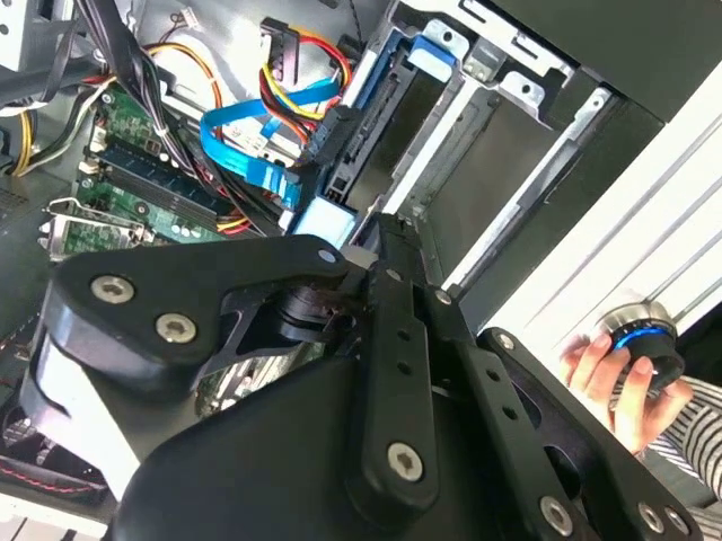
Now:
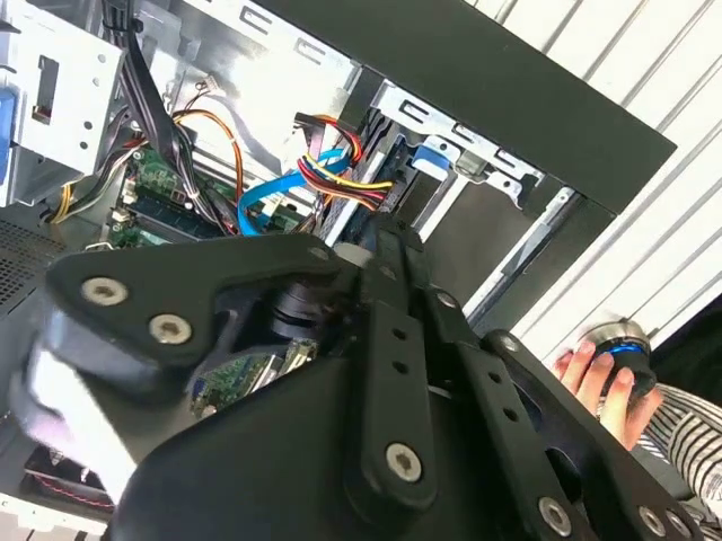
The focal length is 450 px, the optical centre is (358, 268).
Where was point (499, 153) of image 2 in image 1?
[517, 39]
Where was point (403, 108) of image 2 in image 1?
out of view
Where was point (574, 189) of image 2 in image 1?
[612, 90]
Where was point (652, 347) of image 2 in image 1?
[678, 332]
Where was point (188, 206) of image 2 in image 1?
[164, 158]
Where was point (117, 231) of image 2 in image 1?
[88, 188]
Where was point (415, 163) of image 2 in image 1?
[413, 58]
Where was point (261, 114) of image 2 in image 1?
[245, 53]
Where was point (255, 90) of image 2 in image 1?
[238, 25]
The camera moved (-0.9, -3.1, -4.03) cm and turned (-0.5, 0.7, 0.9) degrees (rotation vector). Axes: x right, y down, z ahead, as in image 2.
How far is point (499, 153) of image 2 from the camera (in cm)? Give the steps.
In image 1: (517, 39)
Lens distortion: small
With the camera's turn undone = (517, 39) rotated by (0.5, -0.7, -0.9) degrees = (508, 33)
Parallax in y = 33 - 153 = -120 px
Pixels from centre = 33 - 268 = -235 px
Depth = (focal length × move down - pixels from centre × move ahead) / parallax = (450 × (-3.1) - (-235) × (-4.03)) / (-120) = (-1395 - 947.05) / (-120) = -2342.05 / (-120) = 19.5 cm
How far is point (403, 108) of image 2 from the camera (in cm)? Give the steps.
In image 1: out of view, so can't triangulate
Depth by eye ≈ 18.1 cm
